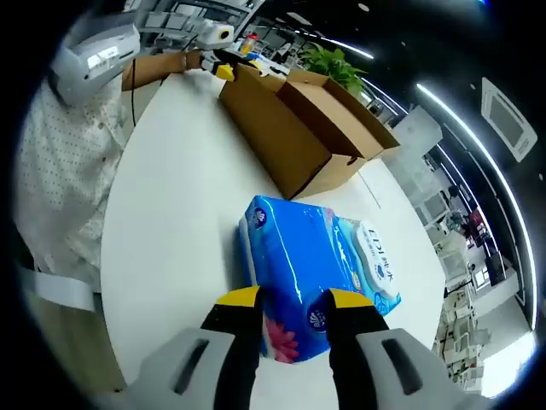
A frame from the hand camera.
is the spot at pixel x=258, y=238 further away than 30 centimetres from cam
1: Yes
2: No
2
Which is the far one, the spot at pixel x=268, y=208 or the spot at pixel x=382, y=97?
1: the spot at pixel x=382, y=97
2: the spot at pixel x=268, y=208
1
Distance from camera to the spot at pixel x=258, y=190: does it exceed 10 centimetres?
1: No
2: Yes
2
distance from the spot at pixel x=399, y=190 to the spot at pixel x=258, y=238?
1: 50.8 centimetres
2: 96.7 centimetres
2
